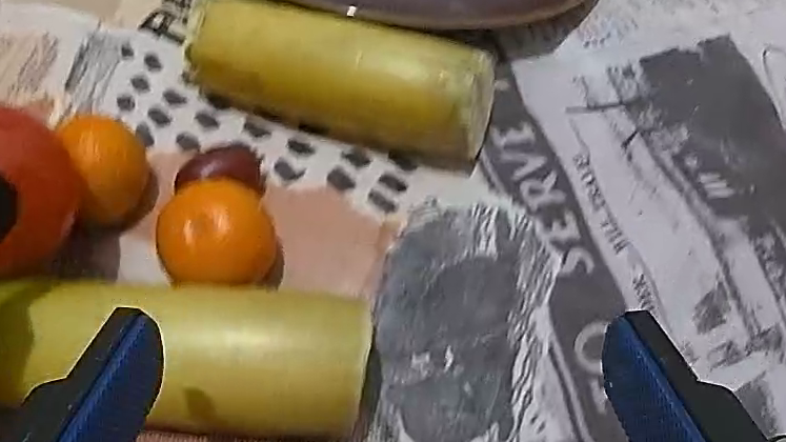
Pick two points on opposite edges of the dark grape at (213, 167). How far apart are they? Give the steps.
Real size ≈ 2.5 cm
Edges: (180, 167), (261, 168)
Apparent size = √((261 - 180)² + (168 - 167)²) = 81 px
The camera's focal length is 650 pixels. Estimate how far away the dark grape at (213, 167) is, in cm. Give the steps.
Distance = focal length × real size / apparent size = 650 × 2.5 / 81 = 20.1 cm
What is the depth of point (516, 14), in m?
0.24
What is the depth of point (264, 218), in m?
0.17
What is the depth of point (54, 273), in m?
0.18
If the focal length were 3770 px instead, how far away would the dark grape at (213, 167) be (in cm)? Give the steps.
Distance = focal length × real size / apparent size = 3770 × 2.5 / 81 = 116.4 cm
